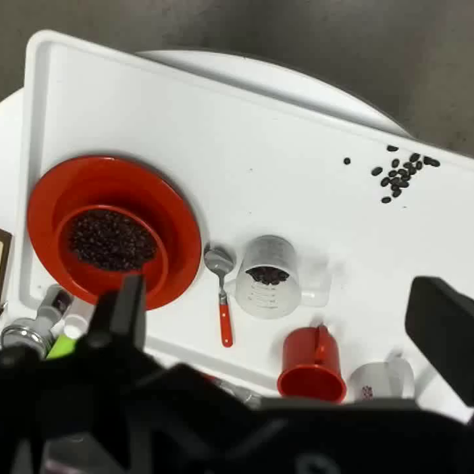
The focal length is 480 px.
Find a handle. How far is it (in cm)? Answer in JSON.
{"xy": [222, 305], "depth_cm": 71.7}
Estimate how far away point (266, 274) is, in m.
0.62
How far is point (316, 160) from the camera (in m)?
0.59
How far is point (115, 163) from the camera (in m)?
0.64
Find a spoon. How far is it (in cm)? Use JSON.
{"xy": [219, 262], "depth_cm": 68.1}
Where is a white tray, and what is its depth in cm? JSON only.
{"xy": [249, 152], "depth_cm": 60.2}
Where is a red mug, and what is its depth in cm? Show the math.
Position in the image: (310, 379)
Edges: (282, 357), (339, 365)
Size in the image = √((339 − 282)² + (365 − 357)²) = 58 px
Physical size ≈ 8.3 cm
Depth = focal length × physical size / size in the image = 480 × 8.3 / 58 = 68.7 cm
